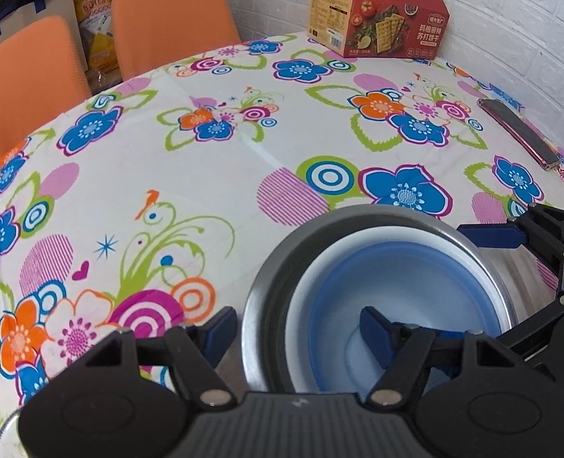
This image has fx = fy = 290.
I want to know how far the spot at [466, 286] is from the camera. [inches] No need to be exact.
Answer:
Roughly 5 in from the viewpoint.
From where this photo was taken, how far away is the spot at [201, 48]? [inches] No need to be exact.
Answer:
Close to 28 in.
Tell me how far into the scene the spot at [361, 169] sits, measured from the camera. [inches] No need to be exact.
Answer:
Maybe 9 in.
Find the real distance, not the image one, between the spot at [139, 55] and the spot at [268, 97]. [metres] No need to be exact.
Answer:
Close to 0.59 m.
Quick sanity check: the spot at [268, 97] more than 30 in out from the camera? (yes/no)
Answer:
No
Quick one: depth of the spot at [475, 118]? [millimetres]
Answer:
Roughly 320 mm from the viewpoint.
